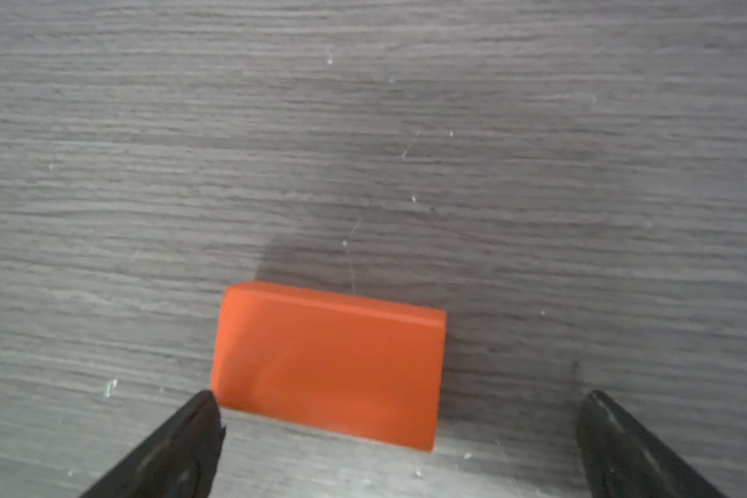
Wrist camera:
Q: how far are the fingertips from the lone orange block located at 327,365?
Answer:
About 24 mm
